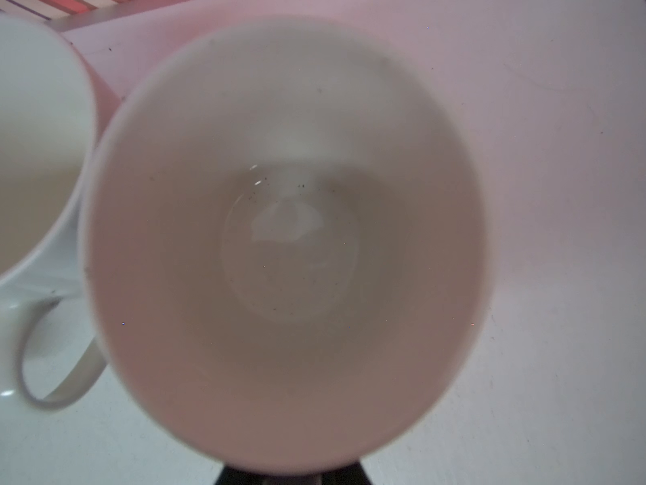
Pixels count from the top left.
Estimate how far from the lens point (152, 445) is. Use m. 0.141 metres.
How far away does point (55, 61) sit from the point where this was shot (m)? 0.070 metres.
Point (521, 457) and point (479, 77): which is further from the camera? Point (479, 77).
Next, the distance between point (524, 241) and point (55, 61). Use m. 0.229 metres.
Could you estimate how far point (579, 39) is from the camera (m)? 0.204 metres.
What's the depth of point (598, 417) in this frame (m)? 0.163 metres.
